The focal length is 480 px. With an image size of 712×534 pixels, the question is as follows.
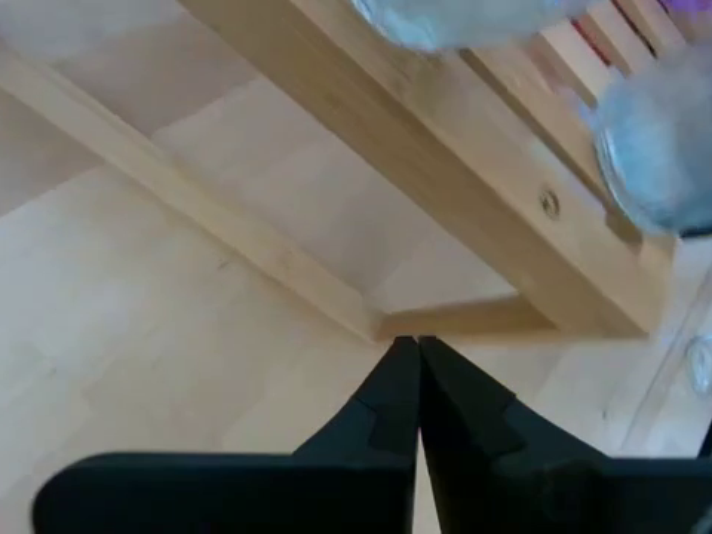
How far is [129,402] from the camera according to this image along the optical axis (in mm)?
222

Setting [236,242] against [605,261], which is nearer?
[605,261]

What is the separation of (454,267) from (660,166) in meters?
0.20

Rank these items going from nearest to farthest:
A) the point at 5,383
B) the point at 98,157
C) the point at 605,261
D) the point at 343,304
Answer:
the point at 605,261
the point at 5,383
the point at 98,157
the point at 343,304

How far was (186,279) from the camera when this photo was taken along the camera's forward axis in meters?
0.24

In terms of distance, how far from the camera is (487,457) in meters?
0.06

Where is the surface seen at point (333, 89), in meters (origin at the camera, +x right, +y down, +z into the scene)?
(-0.005, -0.042, 0.114)

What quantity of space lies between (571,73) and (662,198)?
0.148 feet

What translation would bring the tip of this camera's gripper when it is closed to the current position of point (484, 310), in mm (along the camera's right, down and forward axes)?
(41, -2, 92)

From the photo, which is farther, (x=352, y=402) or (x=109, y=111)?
(x=109, y=111)

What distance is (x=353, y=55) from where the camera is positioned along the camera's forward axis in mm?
105

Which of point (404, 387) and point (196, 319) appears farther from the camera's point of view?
point (196, 319)

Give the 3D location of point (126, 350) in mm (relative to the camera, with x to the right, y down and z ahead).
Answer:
(-106, 39, 225)

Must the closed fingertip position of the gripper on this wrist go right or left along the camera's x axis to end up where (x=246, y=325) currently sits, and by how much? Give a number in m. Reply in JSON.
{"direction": "left", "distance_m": 0.070}

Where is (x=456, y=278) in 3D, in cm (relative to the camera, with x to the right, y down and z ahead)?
(6.9, 0.8, 32.7)

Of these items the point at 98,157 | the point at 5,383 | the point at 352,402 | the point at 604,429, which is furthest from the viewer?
the point at 604,429

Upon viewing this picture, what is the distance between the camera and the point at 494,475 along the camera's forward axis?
57 millimetres

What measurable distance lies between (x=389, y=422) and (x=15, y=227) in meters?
0.22

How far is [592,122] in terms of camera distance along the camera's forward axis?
14.5 cm

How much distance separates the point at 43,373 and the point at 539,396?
1.001ft

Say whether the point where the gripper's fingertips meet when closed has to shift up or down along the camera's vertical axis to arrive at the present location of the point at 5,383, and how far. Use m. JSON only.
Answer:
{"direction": "down", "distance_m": 0.028}

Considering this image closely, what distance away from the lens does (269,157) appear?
0.28 metres

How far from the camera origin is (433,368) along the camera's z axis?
0.09 meters

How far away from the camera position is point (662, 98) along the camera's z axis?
0.429 feet

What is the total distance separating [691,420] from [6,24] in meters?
0.58

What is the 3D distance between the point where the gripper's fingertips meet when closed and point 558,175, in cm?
6.8
